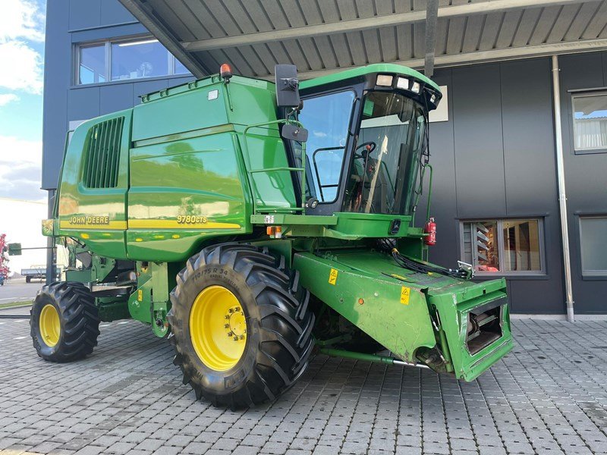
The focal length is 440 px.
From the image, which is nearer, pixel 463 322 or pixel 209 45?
pixel 463 322

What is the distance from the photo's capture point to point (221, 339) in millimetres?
4262

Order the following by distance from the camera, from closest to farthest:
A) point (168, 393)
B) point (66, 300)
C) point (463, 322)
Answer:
point (463, 322) < point (168, 393) < point (66, 300)

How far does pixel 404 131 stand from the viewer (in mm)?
4762

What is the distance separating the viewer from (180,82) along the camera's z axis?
10.7 metres

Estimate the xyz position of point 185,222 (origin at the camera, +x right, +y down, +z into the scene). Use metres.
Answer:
(-1.21, -0.05, 4.55)

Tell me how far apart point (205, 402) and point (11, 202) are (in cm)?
3360

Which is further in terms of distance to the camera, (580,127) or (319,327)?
(580,127)

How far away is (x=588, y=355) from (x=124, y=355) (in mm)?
5844

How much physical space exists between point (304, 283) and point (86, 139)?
3861 millimetres

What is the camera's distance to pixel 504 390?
4203mm

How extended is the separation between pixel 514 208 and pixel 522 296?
60.6 inches

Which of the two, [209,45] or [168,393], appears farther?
[209,45]

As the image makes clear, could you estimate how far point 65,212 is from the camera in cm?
601

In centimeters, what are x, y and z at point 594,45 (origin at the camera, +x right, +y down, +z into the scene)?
(474, -296, 723)

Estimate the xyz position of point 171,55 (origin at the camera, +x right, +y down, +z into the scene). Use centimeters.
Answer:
(-324, -421, 1087)

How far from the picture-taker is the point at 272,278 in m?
3.78

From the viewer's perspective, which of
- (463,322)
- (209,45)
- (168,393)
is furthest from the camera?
(209,45)

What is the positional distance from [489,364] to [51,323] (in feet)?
17.4

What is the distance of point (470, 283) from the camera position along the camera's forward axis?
468 centimetres

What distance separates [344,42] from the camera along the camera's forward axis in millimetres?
7316

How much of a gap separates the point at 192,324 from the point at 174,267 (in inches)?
44.0

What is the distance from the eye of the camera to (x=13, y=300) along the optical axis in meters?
14.0
